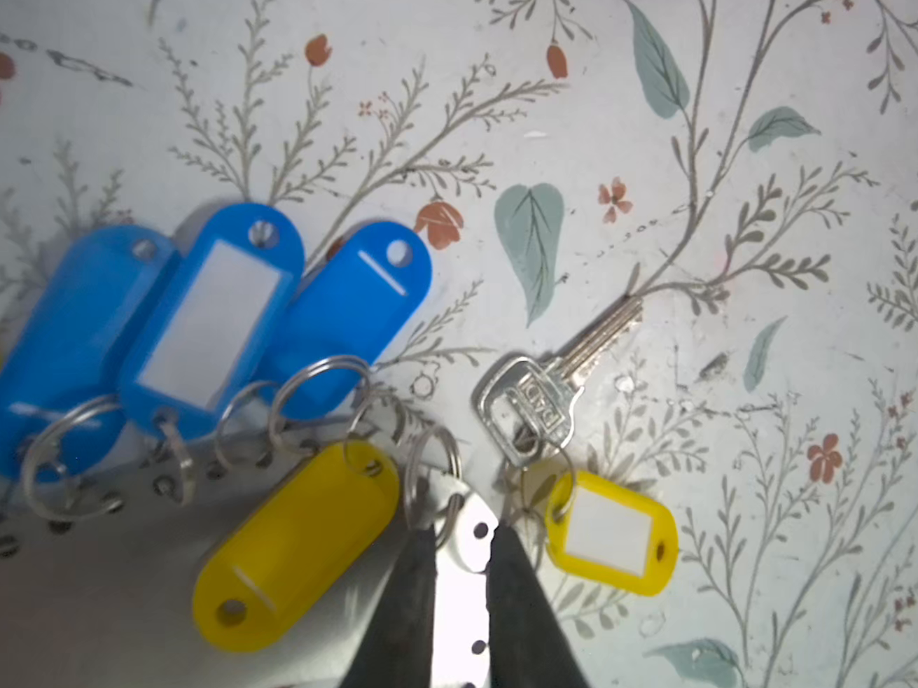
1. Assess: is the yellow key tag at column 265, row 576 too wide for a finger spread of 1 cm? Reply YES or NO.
YES
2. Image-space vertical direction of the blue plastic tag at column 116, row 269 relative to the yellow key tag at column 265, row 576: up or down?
Up
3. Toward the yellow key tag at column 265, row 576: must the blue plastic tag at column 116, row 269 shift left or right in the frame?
Right
